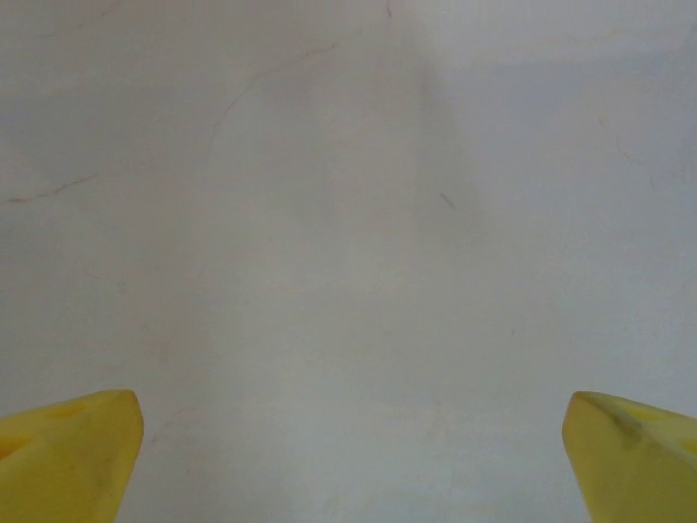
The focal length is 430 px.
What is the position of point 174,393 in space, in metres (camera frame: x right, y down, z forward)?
(-0.066, 0.051, 0.163)

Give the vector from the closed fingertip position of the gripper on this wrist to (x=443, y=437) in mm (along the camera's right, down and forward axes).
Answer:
(32, 27, 52)

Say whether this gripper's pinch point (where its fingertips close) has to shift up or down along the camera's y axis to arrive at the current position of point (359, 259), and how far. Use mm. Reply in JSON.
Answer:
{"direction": "up", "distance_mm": 34}

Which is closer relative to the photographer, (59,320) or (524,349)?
(524,349)

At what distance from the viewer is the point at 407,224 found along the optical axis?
19.5 centimetres

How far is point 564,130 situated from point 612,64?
6.3 cm

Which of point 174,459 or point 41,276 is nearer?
point 174,459

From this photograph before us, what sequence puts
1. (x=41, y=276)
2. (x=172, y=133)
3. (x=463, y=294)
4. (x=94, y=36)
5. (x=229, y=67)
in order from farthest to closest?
(x=94, y=36), (x=229, y=67), (x=172, y=133), (x=41, y=276), (x=463, y=294)

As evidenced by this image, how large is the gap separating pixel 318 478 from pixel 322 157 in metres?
0.150

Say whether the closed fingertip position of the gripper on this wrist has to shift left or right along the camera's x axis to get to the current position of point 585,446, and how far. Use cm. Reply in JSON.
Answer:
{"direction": "right", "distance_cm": 4.7}

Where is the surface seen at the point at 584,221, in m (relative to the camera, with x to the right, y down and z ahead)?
(0.104, -0.018, 0.187)

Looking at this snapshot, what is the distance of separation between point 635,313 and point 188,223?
196 millimetres

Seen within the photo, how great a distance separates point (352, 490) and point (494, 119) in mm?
189

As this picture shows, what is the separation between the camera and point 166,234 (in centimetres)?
20.5

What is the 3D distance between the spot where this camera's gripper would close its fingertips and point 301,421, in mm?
66

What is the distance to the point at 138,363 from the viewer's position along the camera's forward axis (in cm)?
17.1

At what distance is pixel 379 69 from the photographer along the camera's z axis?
0.257 m

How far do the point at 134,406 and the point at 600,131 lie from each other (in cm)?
23.3

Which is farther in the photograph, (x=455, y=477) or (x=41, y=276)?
(x=41, y=276)

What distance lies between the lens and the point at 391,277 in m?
0.182

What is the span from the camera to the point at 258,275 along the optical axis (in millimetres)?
188

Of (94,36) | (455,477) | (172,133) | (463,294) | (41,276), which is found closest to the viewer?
(455,477)

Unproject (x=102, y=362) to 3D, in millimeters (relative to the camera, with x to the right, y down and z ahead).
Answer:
(-99, 41, 173)

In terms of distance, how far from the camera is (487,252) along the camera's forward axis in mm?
183

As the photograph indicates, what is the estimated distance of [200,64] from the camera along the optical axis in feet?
0.910

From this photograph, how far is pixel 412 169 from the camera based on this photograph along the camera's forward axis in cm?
21.2

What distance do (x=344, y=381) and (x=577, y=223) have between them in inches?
4.81
